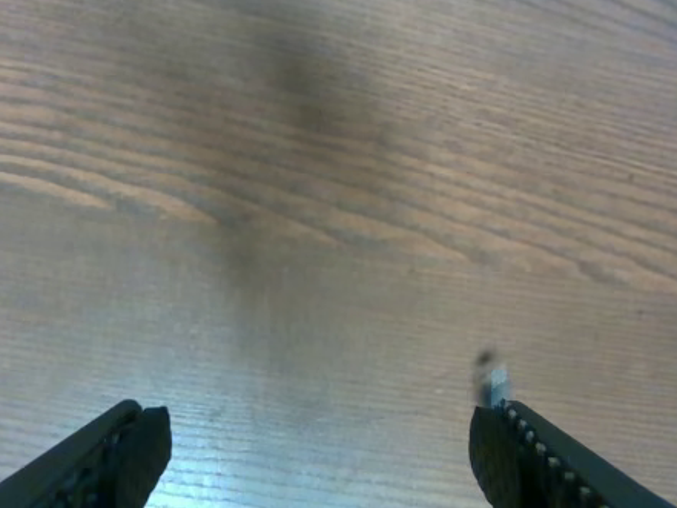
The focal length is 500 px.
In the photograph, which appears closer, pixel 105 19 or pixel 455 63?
pixel 105 19

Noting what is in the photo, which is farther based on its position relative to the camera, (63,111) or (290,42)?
(290,42)

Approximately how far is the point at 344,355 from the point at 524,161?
0.597ft

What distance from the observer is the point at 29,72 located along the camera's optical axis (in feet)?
0.95

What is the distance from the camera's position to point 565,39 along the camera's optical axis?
372 millimetres

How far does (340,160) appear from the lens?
0.32 metres

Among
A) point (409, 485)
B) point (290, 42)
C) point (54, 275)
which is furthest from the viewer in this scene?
point (290, 42)

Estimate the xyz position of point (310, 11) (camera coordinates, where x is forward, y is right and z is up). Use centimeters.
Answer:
(33.3, -1.9, 16.3)

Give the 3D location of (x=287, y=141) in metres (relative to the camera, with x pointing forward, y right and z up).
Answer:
(0.315, -0.032, 0.071)

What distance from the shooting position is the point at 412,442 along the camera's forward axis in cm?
30.1

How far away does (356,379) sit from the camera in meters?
0.30

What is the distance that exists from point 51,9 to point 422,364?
31.6 cm

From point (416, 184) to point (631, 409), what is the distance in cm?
20.6

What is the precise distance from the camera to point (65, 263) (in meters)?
0.28

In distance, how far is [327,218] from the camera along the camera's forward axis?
1.024 feet

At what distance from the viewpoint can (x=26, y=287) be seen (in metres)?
0.27

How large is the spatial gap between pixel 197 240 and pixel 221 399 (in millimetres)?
94

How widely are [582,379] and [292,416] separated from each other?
7.55 inches

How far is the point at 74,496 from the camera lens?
6.9 centimetres

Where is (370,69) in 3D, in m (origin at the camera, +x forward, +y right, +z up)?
(0.335, 0.021, 0.124)

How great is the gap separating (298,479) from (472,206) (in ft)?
0.66

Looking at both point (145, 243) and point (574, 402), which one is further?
point (574, 402)

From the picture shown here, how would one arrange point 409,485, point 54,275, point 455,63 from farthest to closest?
1. point 455,63
2. point 409,485
3. point 54,275
